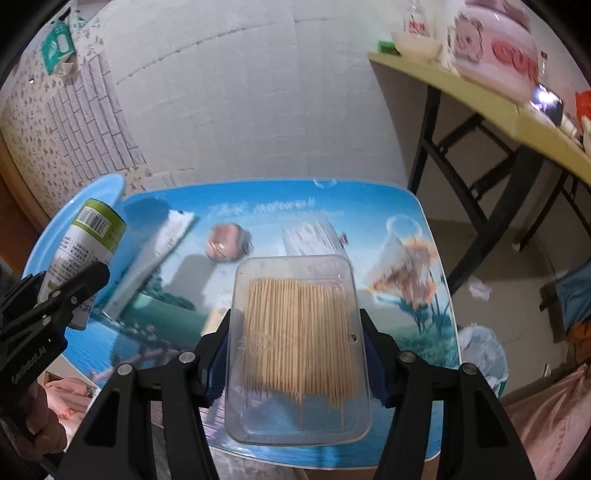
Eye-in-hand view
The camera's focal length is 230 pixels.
Measured from the camera, the point at x=450, y=181 is 424mm away.
In camera coordinates, the point at x=430, y=135 has a depth of 503mm.
Ranking the point at x=163, y=153 and the point at x=446, y=353 by depth, the farther comes out as the point at x=163, y=153.
distance from the point at x=430, y=135 to the point at x=450, y=181 is roughly 191mm
Between the point at x=466, y=247 and the point at x=229, y=332, the nearer to the camera turns out to be the point at x=229, y=332.
The point at x=317, y=367 sits 88mm from the camera.
The 3D distance between the point at x=229, y=332 and the point at x=466, y=247 comes to 1166mm.
